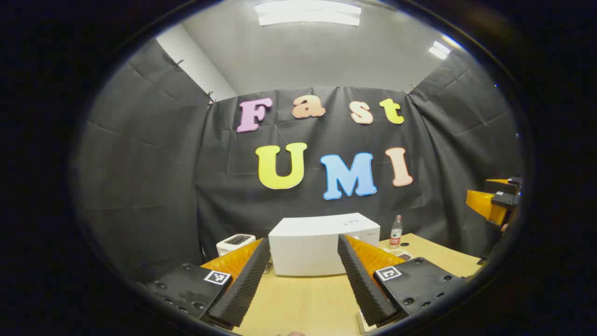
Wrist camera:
Which sits in front relative to the camera, the point at pixel x=235, y=242 or the point at pixel x=308, y=249? the point at pixel x=308, y=249
Is the surface at x=294, y=254 located more distant from the camera compared to the surface at x=218, y=138? Answer yes or no. no
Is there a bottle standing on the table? Yes, on the right side.
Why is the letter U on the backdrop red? It isn't red; it's yellow-green.
What depth does the camera see the surface at x=233, y=114 at (centimeters)? 111.3 cm
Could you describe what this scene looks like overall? A wide fisheye view shows a light wooden table with a large white box-like object, a smaller white item and a bottle on it. Dark fabric hangs behind, decorated with big colorful letters. The black and orange fingers of a gripper reach in from the bottom of the view.
